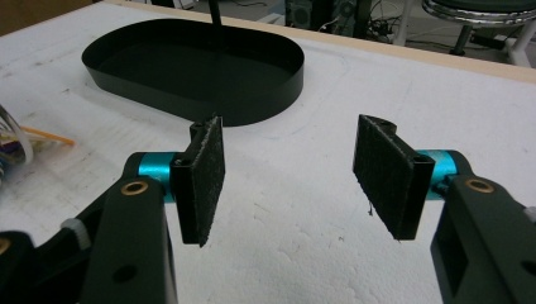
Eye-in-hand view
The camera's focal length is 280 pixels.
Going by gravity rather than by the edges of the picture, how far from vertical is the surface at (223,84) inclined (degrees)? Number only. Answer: 89
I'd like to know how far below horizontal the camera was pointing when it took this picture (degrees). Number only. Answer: 45
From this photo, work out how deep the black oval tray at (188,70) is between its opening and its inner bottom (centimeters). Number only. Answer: 2.8
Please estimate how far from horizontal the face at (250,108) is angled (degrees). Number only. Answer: 90
